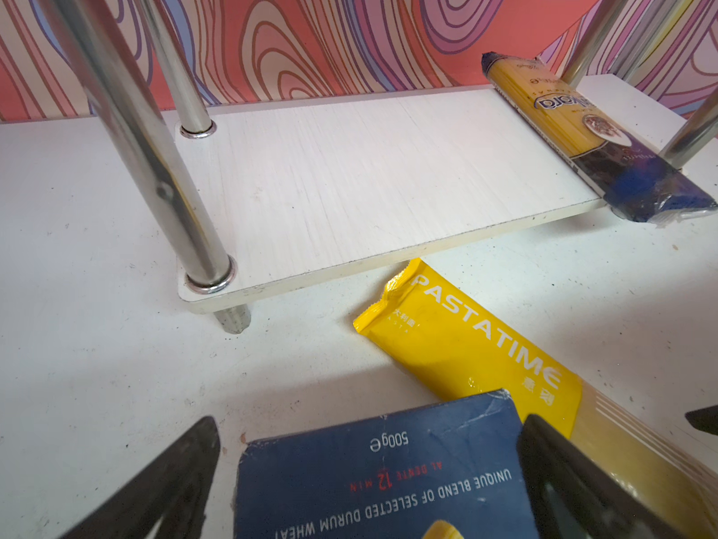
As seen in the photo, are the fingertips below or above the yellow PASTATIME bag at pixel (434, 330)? below
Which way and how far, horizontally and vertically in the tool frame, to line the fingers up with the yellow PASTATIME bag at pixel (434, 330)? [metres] right: 0.057m, down: 0.065m
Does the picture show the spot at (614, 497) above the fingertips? no
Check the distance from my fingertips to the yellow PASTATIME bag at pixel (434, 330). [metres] around 0.156m
